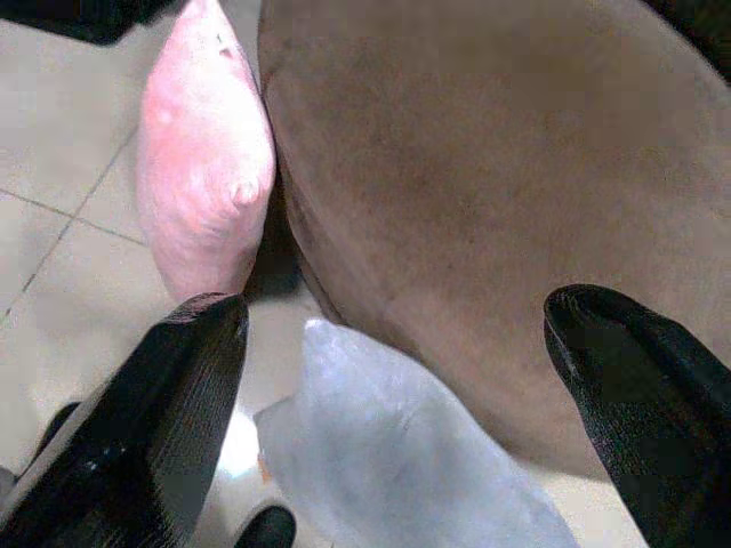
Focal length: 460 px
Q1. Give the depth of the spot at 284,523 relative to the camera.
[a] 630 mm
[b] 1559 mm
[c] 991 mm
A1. [a]

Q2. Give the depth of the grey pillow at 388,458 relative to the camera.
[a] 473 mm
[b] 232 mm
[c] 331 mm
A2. [c]

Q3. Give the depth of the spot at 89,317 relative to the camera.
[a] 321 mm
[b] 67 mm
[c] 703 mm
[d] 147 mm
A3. [c]

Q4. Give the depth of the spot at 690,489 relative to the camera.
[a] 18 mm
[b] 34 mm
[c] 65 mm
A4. [c]

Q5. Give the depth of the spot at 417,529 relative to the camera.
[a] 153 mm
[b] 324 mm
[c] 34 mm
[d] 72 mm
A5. [b]

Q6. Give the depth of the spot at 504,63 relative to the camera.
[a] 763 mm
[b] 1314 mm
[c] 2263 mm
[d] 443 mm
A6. [d]

